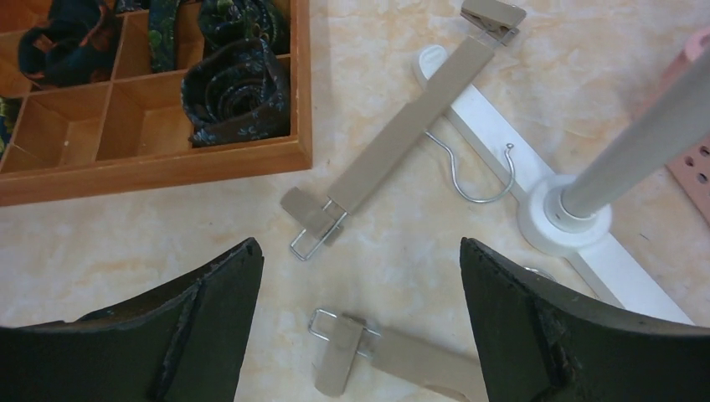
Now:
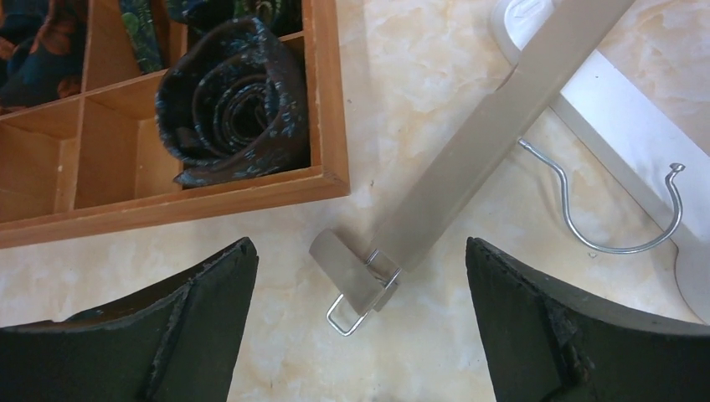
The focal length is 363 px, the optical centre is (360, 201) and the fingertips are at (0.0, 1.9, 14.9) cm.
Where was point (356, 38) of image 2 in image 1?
[323, 68]
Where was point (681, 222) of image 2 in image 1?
[515, 181]
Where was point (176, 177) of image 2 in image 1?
[192, 136]
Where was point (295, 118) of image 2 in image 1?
[284, 100]
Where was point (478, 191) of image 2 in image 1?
[400, 166]
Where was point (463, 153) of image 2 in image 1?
[391, 137]
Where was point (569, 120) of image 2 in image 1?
[457, 125]
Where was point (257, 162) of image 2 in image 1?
[256, 124]
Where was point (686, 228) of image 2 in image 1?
[518, 185]
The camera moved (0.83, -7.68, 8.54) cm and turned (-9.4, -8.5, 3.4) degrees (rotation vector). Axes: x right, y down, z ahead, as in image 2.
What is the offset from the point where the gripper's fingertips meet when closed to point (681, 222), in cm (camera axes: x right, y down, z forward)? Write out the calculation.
Match in image 1: (515, 181)
Lens distortion: small
With the camera's turn undone = (515, 181) rotated by (9.4, 8.5, -3.4) degrees = (585, 104)
Parallax in y = 104 - 222 = -118 px
Pixels from centre = 104 - 201 = -97 px
Depth = (focal length * move down - pixels from centre * move ahead) / parallax = (363 * (-7.68) - (-97) * 8.54) / (-118) = (-2787.84 - (-828.38)) / (-118) = -1959.46 / (-118) = 16.6 cm
Right of the camera ~ 14.9 cm
Down from the camera ~ 1.0 cm
Offset = (right, down, depth) - fingertips = (14.9, 1.0, 16.6) - (0.0, 1.9, 14.9) = (14.9, -0.9, 1.7) cm
Between the fingers? no
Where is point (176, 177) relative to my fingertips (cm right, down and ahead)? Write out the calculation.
Match in image 1: (192, 136)
Lens distortion: small
With the camera's turn undone = (192, 136) rotated by (9.4, 8.5, -3.4) degrees = (243, 86)
Parallax in y = 86 - 177 = -91 px
Pixels from centre = 86 - 201 = -115 px
Depth = (focal length * move down - pixels from centre * move ahead) / parallax = (363 * (-7.68) - (-115) * 8.54) / (-91) = (-2787.84 - (-982.1)) / (-91) = -1805.74 / (-91) = 19.8 cm
Right of the camera = (x - centre x) * depth / focal length = (176 - 360) * 19.8 / 363 = -10.0 cm
Down from the camera = (y - centre y) * depth / focal length = (177 - 201) * 19.8 / 363 = -1.3 cm
Offset = (right, down, depth) - fingertips = (-10.0, -1.3, 19.8) - (0.0, 1.9, 14.9) = (-10.0, -3.2, 4.9) cm
Between the fingers? no
